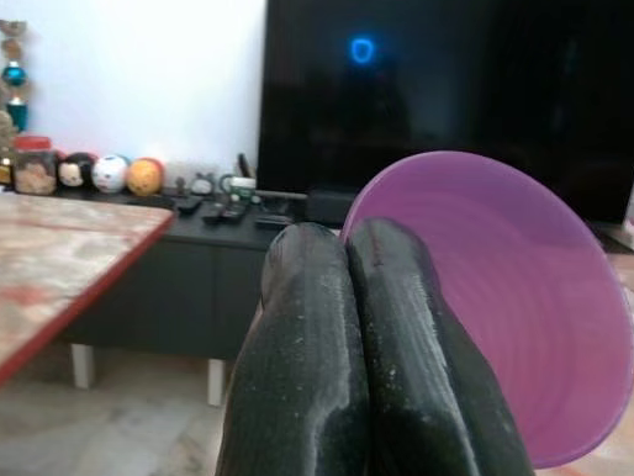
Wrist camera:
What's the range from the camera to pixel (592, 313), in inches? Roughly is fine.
approx. 5 in
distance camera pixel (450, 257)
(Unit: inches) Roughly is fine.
approx. 6 in
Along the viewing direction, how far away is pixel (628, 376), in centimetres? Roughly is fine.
approx. 12 cm
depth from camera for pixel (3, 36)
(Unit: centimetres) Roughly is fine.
approx. 146 cm
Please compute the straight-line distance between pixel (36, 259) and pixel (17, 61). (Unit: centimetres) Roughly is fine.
approx. 114 cm
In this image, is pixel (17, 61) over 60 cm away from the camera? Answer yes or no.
yes
